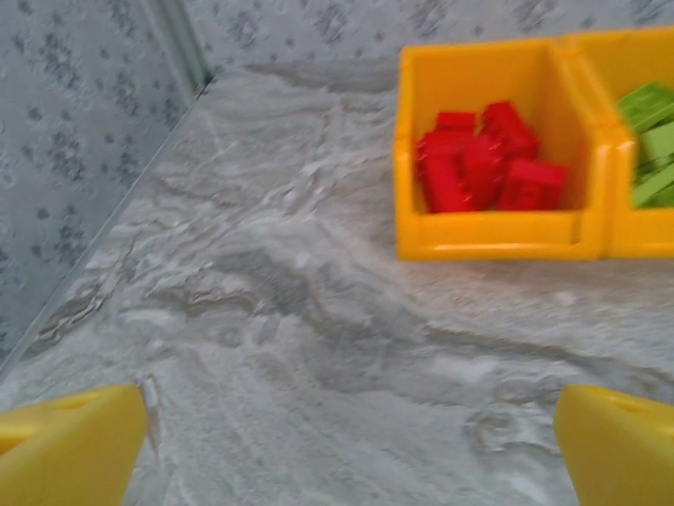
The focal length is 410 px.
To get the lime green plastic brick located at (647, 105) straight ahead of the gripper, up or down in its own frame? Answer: Up.
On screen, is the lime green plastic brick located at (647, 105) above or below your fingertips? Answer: Above.
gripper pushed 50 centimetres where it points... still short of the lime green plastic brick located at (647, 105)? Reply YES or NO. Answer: NO.
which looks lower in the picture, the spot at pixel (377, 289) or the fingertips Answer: The fingertips.
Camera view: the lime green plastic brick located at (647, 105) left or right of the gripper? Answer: Right.
